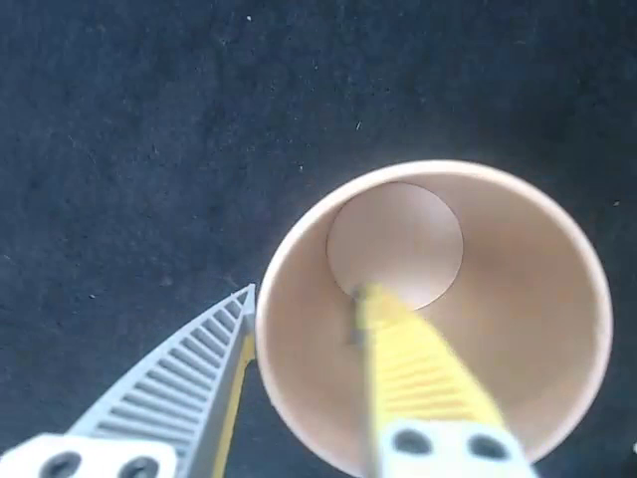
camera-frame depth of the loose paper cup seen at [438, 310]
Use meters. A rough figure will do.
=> 0.16 m
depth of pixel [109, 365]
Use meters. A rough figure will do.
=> 0.21 m
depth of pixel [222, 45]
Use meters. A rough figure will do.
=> 0.17 m
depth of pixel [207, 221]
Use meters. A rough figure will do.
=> 0.19 m
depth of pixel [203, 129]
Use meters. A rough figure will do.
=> 0.18 m
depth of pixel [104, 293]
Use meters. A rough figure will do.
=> 0.20 m
